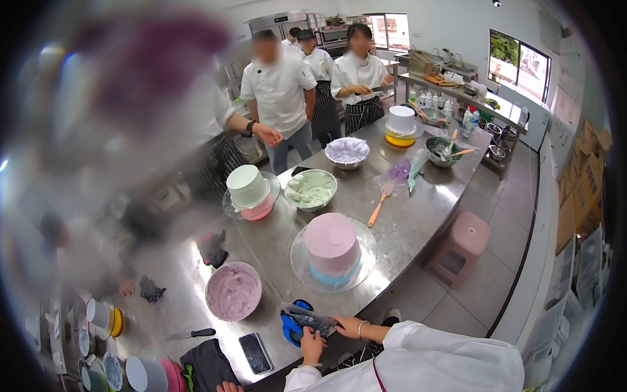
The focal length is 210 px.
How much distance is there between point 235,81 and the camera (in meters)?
3.044

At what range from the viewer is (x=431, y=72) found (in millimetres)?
2002

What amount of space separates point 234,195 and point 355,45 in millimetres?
1143

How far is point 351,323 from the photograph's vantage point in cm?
51.8

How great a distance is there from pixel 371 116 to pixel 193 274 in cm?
149.0

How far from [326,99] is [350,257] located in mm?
1912

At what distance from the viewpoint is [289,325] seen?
1.829 feet

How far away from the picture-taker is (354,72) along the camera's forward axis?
117.7 centimetres

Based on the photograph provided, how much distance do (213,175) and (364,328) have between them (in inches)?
40.11

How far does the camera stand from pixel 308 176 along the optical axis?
3.240ft

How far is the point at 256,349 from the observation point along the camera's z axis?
0.530 m

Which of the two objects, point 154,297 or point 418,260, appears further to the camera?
point 418,260

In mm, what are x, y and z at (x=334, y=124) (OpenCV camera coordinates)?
(253, -853, 2364)

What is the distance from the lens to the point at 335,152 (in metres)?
1.124

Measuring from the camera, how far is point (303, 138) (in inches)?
69.07

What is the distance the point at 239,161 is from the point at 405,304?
5.018 ft

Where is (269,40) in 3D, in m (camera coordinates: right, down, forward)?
(-0.273, -1.014, 1.035)

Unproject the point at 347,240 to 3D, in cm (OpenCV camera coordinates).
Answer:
(9.7, 12.8, 57.9)

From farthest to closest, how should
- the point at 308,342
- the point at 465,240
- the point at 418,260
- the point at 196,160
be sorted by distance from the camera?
the point at 418,260 → the point at 465,240 → the point at 196,160 → the point at 308,342

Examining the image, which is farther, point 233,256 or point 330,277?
point 233,256

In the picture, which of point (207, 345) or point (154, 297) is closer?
point (207, 345)

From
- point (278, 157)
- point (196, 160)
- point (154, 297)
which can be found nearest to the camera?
point (154, 297)

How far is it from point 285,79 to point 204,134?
779 mm
